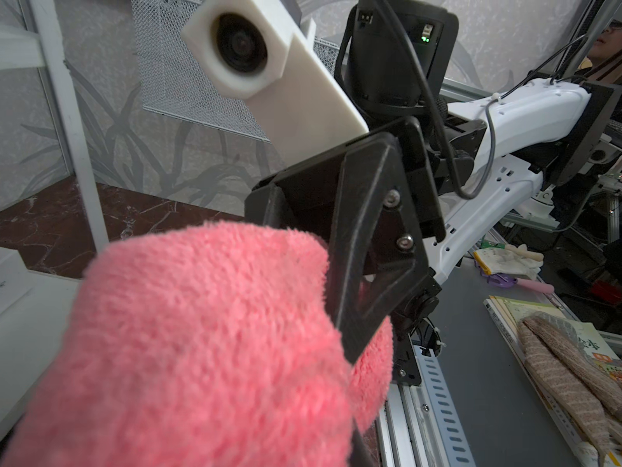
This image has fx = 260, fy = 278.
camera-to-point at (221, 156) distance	0.67 m
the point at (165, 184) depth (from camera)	0.71 m
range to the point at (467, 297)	0.60 m
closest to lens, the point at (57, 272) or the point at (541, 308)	the point at (57, 272)
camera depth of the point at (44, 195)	0.56 m
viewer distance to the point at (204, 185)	0.71 m
